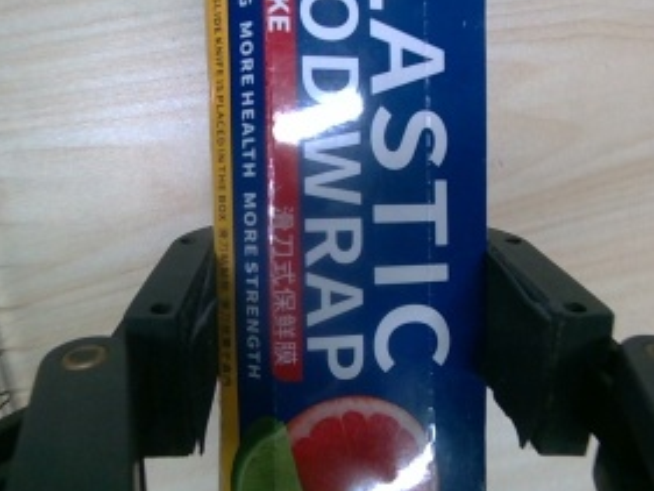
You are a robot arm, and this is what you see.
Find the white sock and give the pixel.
I can't find the white sock in this picture.
So how far away from us is pixel x=275, y=61 in this picture?
Around 3.4 in.
